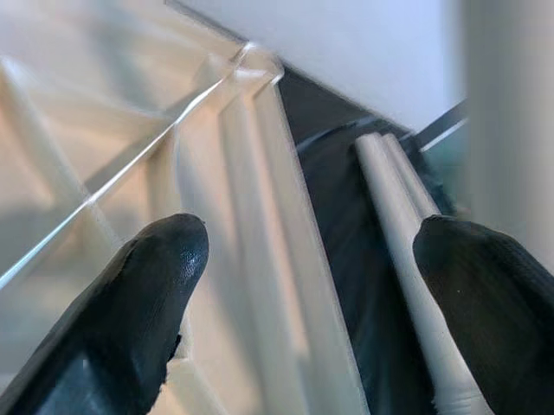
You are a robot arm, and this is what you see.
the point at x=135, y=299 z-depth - 65 mm.
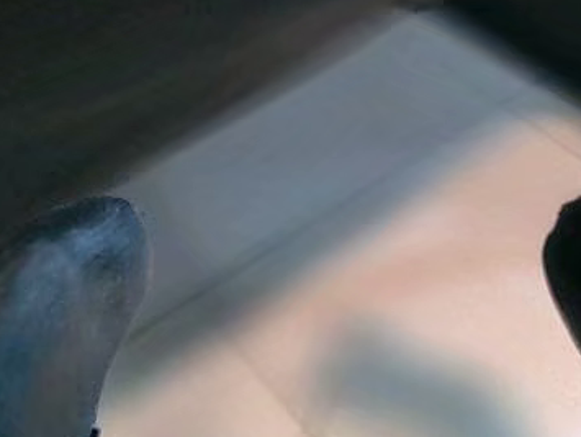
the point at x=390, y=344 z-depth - 859 mm.
